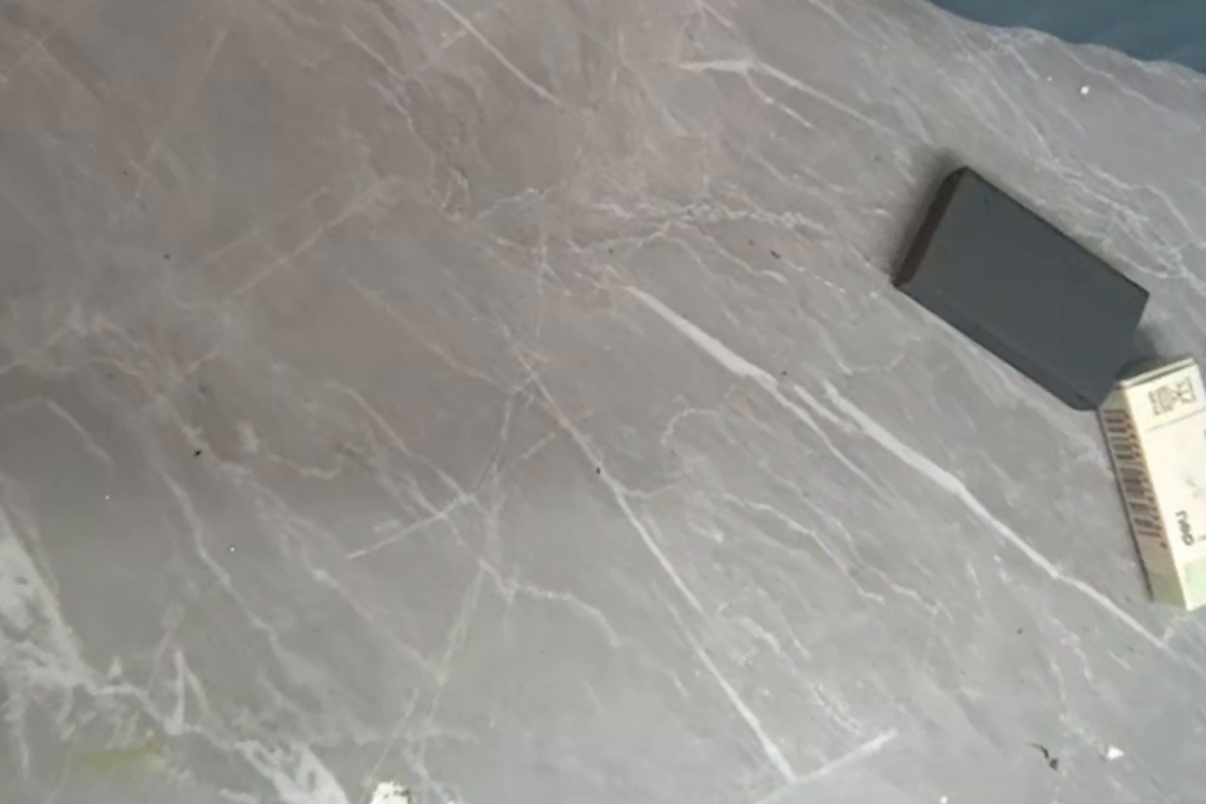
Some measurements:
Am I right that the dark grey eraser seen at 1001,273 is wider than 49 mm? No
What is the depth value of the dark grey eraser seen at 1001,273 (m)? 0.217 m
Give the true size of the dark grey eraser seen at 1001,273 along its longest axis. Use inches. 1.9 in
